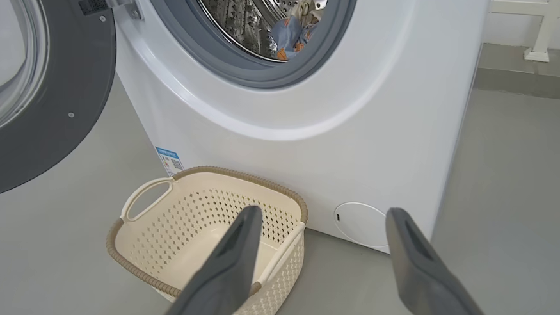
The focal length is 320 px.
Depth reading at the spot at (435, 182)?
=> 380 millimeters
What's the z-distance of the spot at (315, 166) from the camera?
=> 475 millimeters
The spot at (96, 303) — depth?
=> 559 millimeters
Given the spot at (463, 75) and the spot at (522, 24), return the one farther from the camera.
=> the spot at (522, 24)
